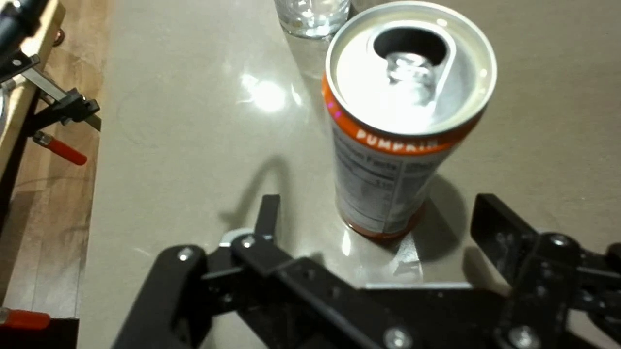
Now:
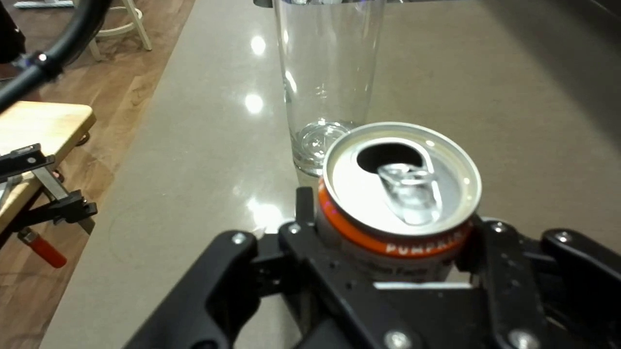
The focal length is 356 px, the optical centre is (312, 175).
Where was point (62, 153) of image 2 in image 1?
[44, 54]
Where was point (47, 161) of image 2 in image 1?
[33, 61]
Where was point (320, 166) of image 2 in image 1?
[310, 27]
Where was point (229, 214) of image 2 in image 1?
[226, 87]
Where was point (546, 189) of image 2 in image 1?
[542, 18]
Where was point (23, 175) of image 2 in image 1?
[15, 79]
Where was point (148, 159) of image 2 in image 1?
[133, 43]
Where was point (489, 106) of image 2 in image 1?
out of view
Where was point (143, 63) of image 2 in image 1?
out of view
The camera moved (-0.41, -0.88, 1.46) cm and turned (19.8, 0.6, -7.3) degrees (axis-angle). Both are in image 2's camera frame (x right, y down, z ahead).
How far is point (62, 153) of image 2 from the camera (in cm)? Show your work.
Match in image 1: (44, 54)
Lens distortion: small
Corrected for the turn = (44, 54) rotated by (-19.8, -0.6, 7.3) degrees = (66, 150)
Disparity in x = 66 - 62 = 4 px, too small to triangulate
Depth by eye ≈ 51.1 cm
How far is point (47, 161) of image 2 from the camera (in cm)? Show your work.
Match in image 1: (33, 61)
Lens distortion: small
Corrected for the turn = (33, 61) rotated by (-19.8, -0.6, 7.3) degrees = (53, 155)
Disparity in x = 53 - 47 = 6 px, too small to triangulate
Depth by eye ≈ 46.0 cm
